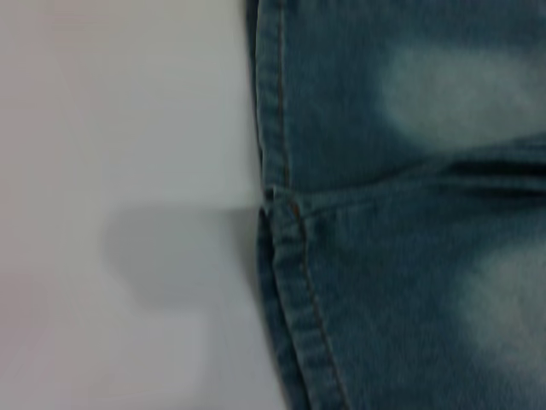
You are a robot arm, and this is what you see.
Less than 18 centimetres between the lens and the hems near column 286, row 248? Nope
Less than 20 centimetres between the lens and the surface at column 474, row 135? Nope
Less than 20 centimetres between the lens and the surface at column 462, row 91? Nope
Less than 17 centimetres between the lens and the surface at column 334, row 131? Nope
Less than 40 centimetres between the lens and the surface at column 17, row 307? Yep
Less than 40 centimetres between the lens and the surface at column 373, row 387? Yep
